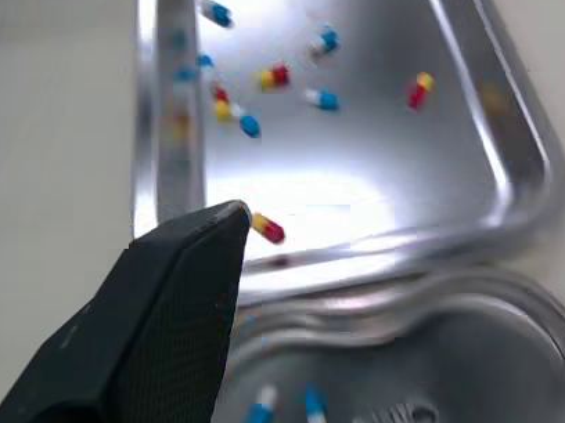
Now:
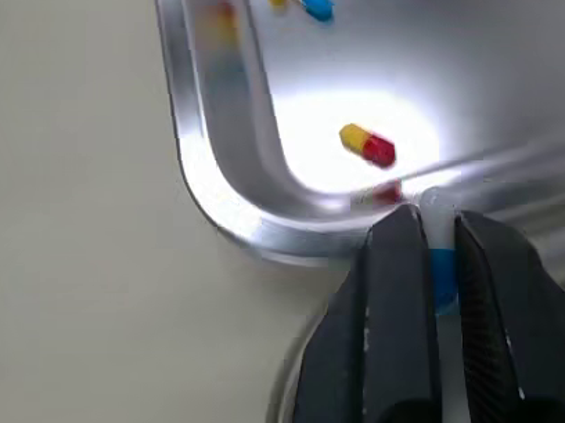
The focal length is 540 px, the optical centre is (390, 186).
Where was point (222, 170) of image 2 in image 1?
hidden
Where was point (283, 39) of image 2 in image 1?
[222, 145]
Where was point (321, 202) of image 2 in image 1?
hidden
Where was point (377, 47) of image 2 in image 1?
[287, 159]
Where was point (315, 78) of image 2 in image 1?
[239, 175]
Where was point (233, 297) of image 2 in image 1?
hidden
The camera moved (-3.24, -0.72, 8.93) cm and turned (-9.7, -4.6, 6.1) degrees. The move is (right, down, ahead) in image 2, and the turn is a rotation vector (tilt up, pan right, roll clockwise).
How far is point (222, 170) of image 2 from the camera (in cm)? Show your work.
Same point in image 1: hidden, so can't triangulate
Depth by eye: about 16.5 cm
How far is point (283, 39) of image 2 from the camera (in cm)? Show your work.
Same point in image 1: (222, 145)
Lens distortion: small
Without the rotation = (222, 145) rotated by (9.7, 4.6, -6.1) degrees = (257, 69)
Disparity in y = 69 - 39 = 30 px
Pixels from centre = 69 - 186 = -117 px
Depth = (focal length * move down - pixels from centre * move ahead) / disparity = (540 * (-0.72) - (-117) * 8.93) / 30 = (-388.8 - (-1044.81)) / 30 = 656.01 / 30 = 21.9 cm
